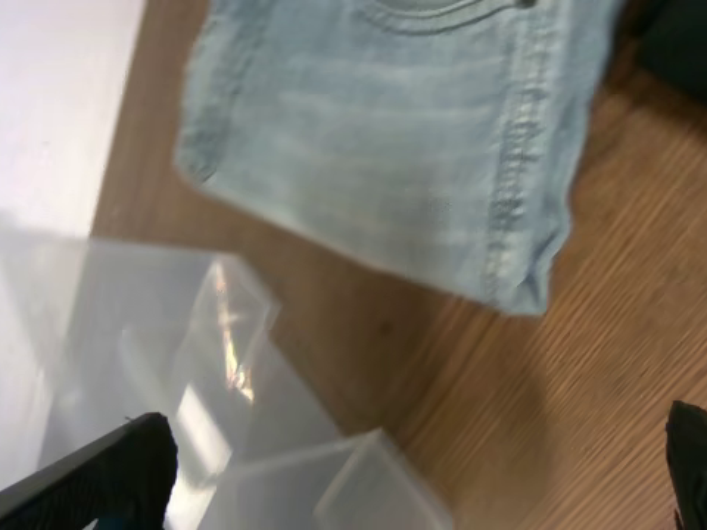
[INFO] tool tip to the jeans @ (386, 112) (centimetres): 15.7
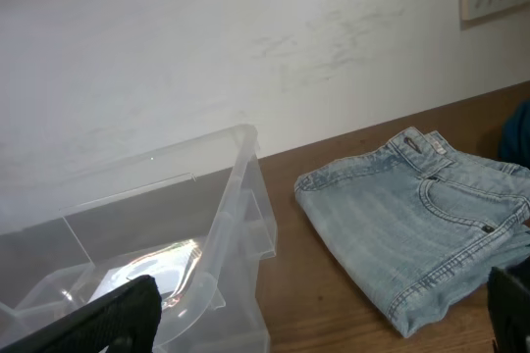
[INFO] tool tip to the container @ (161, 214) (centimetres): 39.6
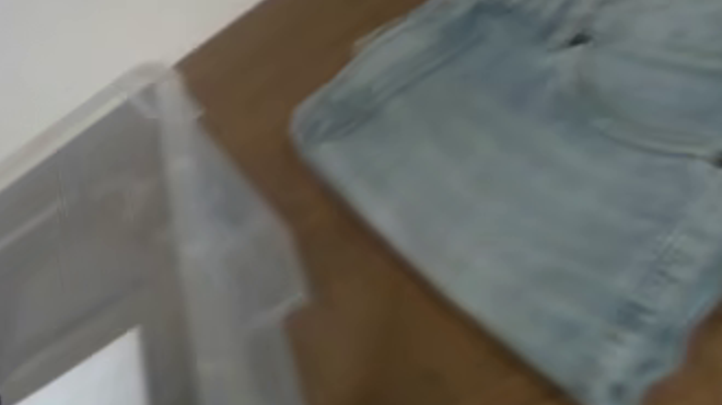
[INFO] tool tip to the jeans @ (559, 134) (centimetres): 28.0
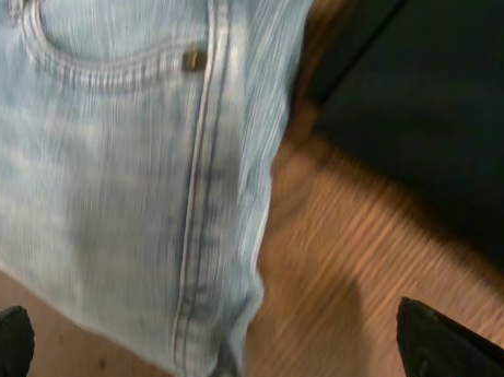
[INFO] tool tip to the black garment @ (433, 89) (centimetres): 8.2
